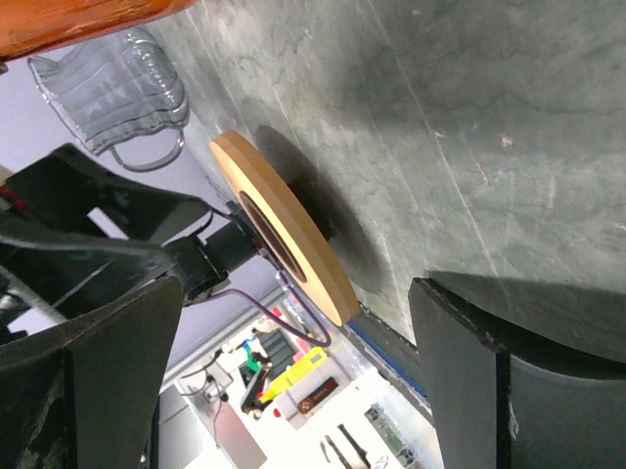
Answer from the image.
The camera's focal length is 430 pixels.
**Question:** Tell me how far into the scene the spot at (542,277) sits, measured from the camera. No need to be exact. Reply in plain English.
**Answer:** Its depth is about 0.09 meters.

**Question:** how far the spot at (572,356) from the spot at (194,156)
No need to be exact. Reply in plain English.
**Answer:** I'd say 0.85 meters.

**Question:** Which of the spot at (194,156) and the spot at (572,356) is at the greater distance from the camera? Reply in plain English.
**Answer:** The spot at (194,156) sits farther back.

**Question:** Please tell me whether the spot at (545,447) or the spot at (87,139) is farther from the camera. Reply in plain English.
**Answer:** The spot at (87,139), I'd say.

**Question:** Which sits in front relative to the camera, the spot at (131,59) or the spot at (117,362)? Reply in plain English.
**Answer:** It looks like the spot at (117,362) is nearer.

